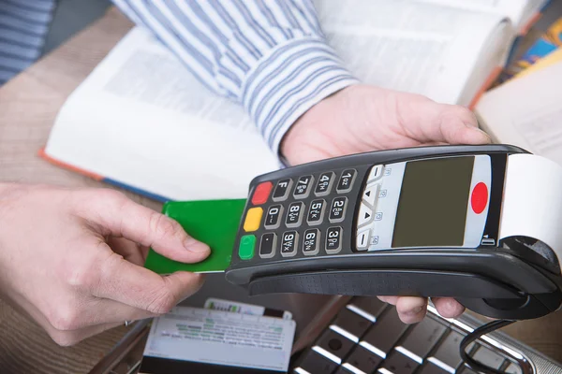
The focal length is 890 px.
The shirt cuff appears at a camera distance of 69.7 centimetres.
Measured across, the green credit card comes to 8.0 centimetres.
